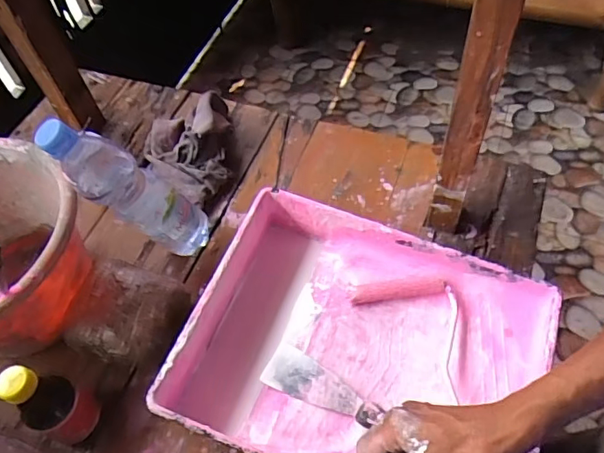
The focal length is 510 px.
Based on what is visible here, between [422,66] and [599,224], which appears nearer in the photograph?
[599,224]

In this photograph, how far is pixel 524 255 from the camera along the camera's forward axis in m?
0.643

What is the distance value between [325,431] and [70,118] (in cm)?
57.2

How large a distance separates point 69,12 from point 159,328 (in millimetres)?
1142

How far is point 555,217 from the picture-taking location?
4.992ft

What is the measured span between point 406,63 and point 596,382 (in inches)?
70.95

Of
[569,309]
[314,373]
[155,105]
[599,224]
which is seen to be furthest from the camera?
[599,224]

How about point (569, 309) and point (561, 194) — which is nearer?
point (569, 309)

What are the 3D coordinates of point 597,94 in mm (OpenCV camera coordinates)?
(1013, -454, 1756)

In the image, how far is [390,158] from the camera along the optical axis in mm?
738

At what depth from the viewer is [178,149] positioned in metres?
0.711

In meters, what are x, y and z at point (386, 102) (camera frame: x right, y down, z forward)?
(0.307, -0.449, 1.852)

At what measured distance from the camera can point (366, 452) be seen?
0.387 meters

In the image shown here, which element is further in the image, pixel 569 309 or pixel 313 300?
pixel 569 309

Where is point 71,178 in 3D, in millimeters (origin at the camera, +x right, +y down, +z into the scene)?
(-234, -49, 519)

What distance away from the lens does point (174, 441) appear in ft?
1.778

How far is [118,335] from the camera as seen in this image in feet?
1.765

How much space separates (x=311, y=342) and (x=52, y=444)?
0.987 feet

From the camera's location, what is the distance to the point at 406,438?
36.0 cm

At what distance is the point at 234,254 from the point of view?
22.85 inches

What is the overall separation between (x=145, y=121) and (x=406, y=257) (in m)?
0.476

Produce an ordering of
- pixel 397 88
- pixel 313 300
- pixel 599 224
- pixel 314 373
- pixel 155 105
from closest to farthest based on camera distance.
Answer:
pixel 314 373, pixel 313 300, pixel 155 105, pixel 599 224, pixel 397 88

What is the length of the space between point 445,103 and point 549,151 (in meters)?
0.379
